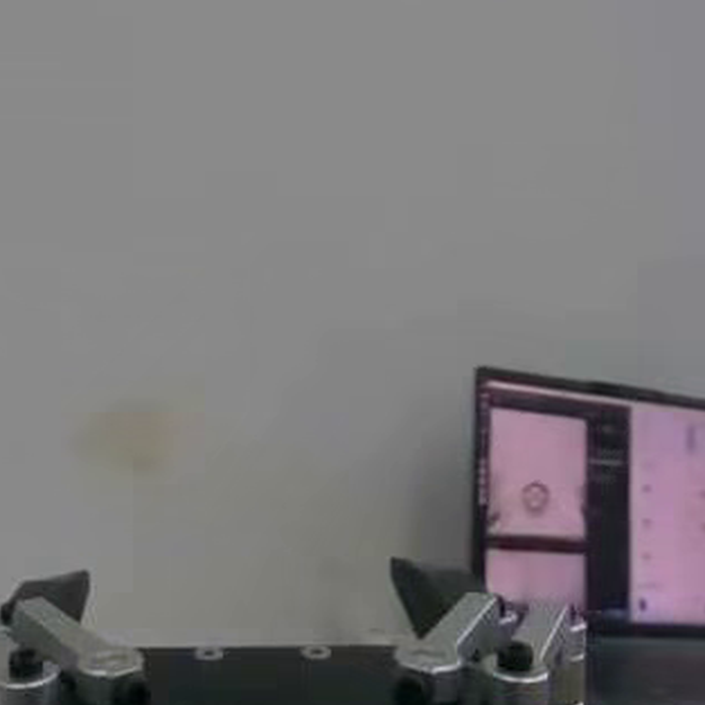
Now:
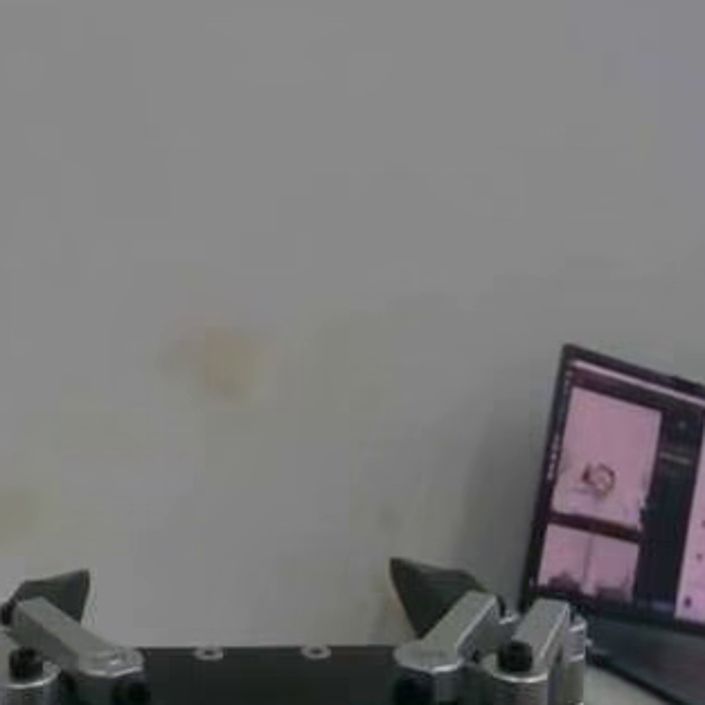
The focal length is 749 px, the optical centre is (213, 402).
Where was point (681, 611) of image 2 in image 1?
[637, 615]
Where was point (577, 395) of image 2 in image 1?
[497, 415]
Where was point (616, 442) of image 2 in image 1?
[544, 456]
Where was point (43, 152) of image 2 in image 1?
out of view
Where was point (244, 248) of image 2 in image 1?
[144, 318]
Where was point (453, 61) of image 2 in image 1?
[327, 105]
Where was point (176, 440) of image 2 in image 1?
[102, 520]
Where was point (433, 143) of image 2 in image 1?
[319, 186]
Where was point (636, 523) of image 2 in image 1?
[577, 534]
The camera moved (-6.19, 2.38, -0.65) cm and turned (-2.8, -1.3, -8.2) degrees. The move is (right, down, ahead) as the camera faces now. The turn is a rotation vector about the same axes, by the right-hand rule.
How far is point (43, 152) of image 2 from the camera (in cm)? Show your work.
Same point in image 1: out of view, so can't triangulate
Estimated depth ≈ 63.9 cm
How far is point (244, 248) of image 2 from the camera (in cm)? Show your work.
Same point in image 1: (144, 318)
Lens distortion: small
With the camera's turn undone = (144, 318) rotated by (2.8, 1.3, 8.2) degrees = (176, 273)
Shift in x = 176 − 244 = -68 px
Pixels from centre = 176 − 213 = -37 px
Depth = (focal length × move right − pixels from centre × move ahead) / shift = (749 × (-6.19) − (-37) × (-0.65)) / (-68) = (-4636.31 − 24.05) / (-68) = -4660.36 / (-68) = 68.5 cm
